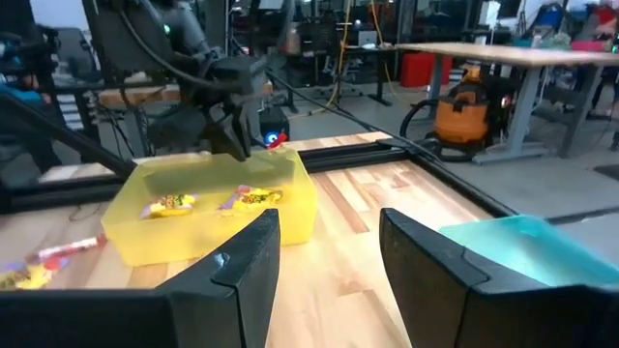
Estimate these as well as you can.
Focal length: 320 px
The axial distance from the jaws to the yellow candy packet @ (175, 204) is 0.327 meters.
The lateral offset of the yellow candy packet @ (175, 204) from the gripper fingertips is 0.208 meters left.
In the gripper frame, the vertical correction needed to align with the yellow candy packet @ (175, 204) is 0.155 meters down.
